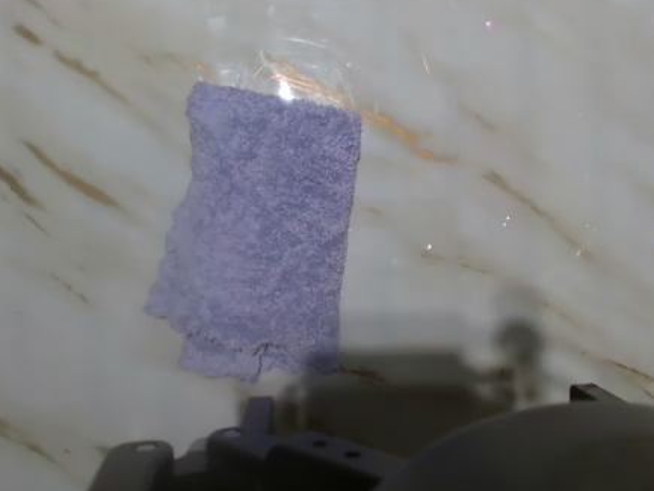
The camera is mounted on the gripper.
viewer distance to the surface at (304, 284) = 403 mm.
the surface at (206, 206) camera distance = 401 mm.
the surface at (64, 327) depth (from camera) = 422 mm.
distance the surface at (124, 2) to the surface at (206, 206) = 139 mm.
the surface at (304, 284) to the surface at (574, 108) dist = 200 mm.
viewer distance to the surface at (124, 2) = 418 mm.
